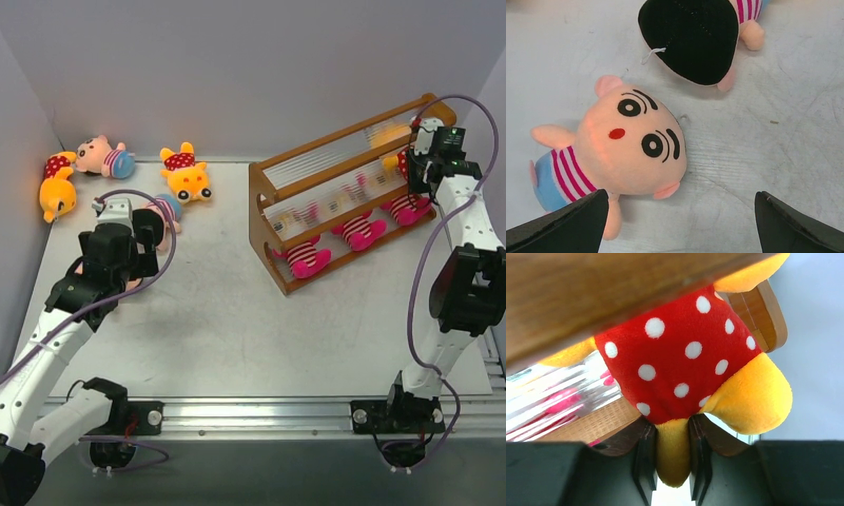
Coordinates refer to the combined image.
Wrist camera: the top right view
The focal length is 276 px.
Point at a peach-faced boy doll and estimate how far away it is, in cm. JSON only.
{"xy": [633, 144], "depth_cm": 24.7}
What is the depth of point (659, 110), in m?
0.274
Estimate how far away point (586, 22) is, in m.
0.367
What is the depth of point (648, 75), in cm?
35.6
